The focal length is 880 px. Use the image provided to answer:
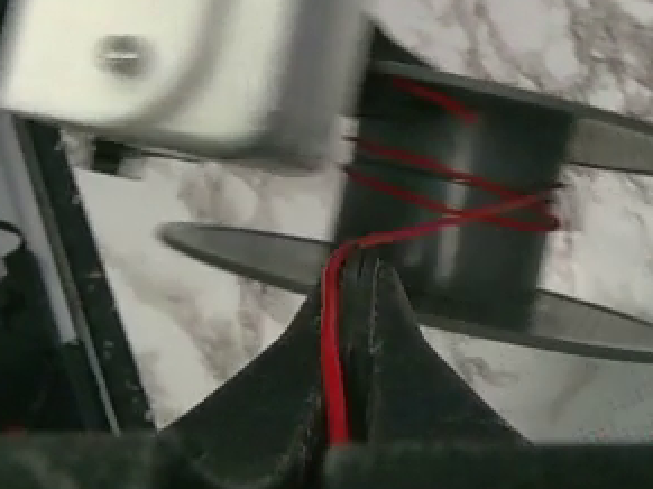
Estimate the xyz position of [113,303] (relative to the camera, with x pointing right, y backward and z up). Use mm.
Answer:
(-150, -646, -41)

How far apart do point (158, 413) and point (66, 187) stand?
209 mm

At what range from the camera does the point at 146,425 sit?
0.601 metres

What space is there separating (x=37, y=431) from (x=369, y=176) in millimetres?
405

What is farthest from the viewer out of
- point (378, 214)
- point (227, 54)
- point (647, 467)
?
point (378, 214)

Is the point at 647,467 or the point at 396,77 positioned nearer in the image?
the point at 647,467

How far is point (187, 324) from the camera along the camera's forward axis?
0.611m

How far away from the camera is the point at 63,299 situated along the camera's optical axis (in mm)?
661

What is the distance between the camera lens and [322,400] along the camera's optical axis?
9.0cm

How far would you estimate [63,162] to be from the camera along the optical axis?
2.330ft

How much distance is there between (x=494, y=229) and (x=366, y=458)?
261 millimetres

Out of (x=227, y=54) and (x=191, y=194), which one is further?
(x=191, y=194)

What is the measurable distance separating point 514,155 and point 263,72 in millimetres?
188

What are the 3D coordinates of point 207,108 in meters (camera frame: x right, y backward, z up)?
(-0.015, -0.114, 0.018)

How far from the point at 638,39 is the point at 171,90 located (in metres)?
0.518

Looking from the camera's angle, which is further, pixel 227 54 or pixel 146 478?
pixel 227 54

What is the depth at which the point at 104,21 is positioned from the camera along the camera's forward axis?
0.384 feet

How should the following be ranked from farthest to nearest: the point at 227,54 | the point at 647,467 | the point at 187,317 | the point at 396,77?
the point at 187,317 > the point at 396,77 > the point at 227,54 > the point at 647,467

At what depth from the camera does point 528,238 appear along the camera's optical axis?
0.298m

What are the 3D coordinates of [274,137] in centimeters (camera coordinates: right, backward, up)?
(-0.7, -11.6, 1.4)

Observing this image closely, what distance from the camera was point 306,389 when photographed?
0.303 ft

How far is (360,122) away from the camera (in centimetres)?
29.7
